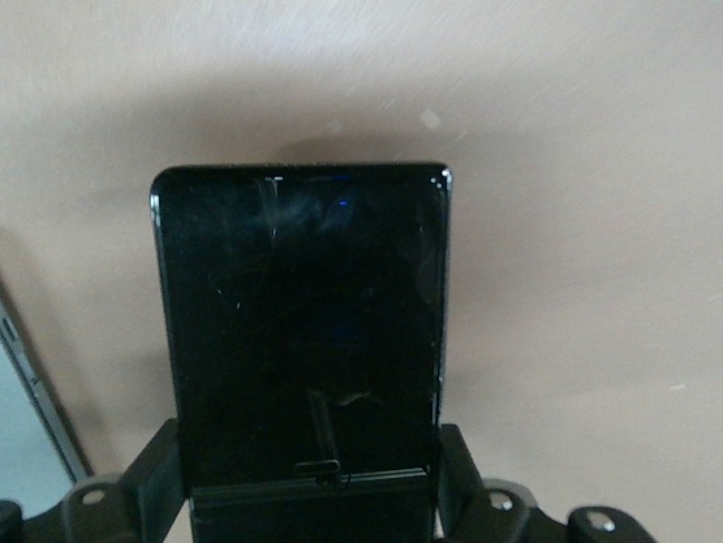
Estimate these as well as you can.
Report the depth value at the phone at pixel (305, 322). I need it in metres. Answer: 0.125 metres.
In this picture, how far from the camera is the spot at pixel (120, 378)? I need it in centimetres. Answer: It's 17.2 centimetres away.
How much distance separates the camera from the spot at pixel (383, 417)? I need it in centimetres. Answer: Maybe 13.5 centimetres.
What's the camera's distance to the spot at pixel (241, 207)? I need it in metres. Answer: Close to 0.116 metres.
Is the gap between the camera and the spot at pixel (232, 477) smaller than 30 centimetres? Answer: yes
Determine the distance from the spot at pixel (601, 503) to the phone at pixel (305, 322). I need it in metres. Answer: 0.161 metres
